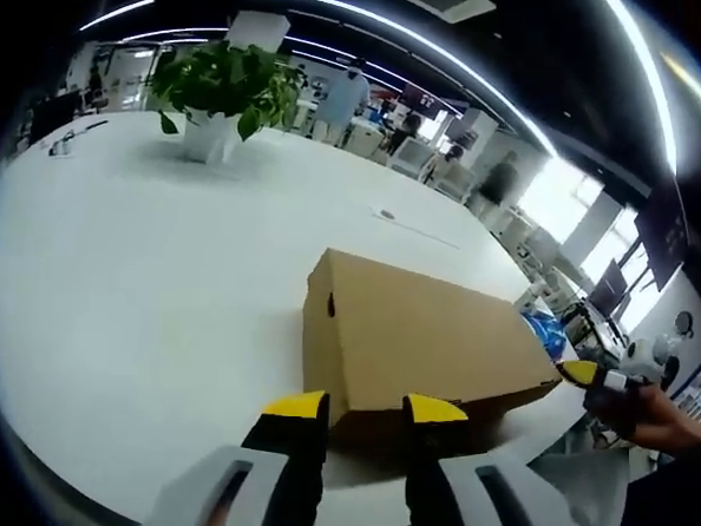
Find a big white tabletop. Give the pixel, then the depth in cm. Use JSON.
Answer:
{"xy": [155, 280], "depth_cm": 21.9}

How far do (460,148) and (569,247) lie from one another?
2585mm

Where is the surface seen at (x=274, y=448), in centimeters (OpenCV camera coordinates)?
(-2.5, 5.8, 6.0)

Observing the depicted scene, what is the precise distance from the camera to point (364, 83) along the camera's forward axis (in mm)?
2104

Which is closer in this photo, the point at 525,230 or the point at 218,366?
the point at 218,366

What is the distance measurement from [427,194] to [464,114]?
532.4 cm

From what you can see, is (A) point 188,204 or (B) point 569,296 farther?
(B) point 569,296

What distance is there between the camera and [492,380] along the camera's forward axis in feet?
0.530

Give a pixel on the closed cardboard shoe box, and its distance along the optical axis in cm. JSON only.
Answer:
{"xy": [419, 344], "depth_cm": 16.5}

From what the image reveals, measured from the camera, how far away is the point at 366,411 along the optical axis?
114 mm

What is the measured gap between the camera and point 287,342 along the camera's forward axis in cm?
24.2

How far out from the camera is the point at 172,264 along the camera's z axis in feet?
0.809

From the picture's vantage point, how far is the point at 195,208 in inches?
13.41

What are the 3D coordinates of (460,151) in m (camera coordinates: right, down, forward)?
(1.430, -1.507, 2.834)

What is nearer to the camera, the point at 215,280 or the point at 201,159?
the point at 215,280

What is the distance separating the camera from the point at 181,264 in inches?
9.94

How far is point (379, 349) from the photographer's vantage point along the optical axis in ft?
0.490

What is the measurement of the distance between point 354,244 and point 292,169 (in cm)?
31.9

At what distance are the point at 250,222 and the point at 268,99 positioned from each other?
29.4cm
